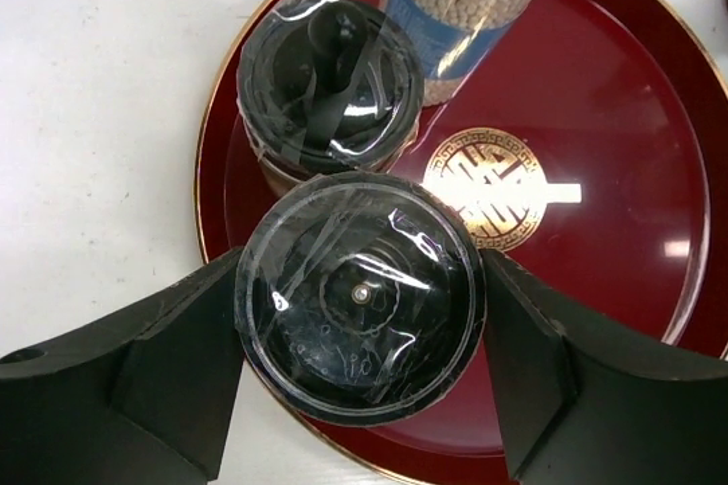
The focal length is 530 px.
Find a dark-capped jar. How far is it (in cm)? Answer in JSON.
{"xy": [359, 276], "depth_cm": 13.1}
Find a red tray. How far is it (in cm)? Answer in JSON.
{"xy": [634, 208], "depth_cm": 30.2}
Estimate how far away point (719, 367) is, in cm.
6.6
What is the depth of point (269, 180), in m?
0.253
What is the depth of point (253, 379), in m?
0.262
